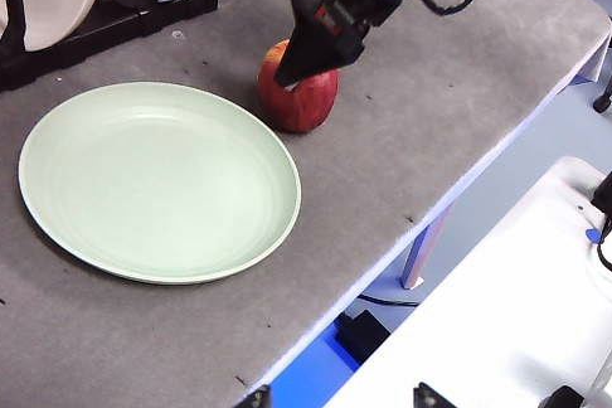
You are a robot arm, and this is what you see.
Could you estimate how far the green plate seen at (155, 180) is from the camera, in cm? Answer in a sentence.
In camera coordinates, the green plate seen at (155, 180) has a depth of 44.1 centimeters.
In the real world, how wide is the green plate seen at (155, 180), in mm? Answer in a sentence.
The breadth of the green plate seen at (155, 180) is about 195 millimeters.
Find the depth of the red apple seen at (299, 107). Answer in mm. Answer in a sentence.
From where the picture was taken, the red apple seen at (299, 107) is about 494 millimeters away.
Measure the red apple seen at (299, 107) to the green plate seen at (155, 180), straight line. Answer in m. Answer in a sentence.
In the real scene, the red apple seen at (299, 107) and the green plate seen at (155, 180) are separated by 0.139 meters, point to point.
